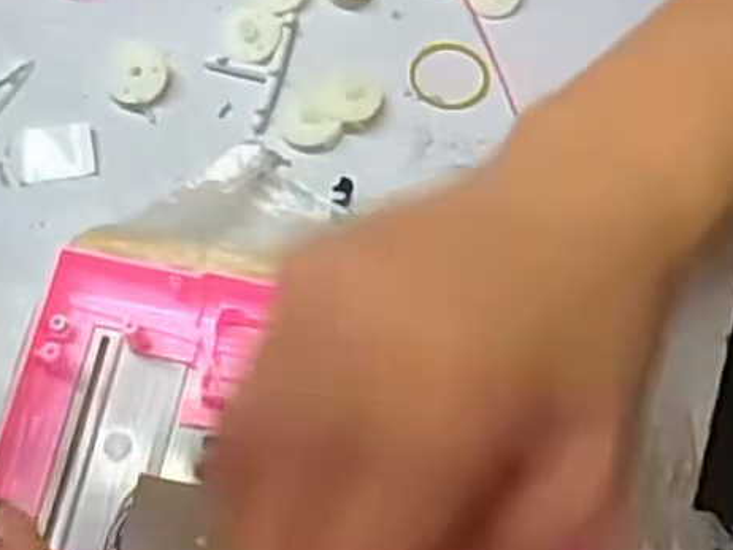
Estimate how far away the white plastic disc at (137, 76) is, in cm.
37.3
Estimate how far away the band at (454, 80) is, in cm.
37.6
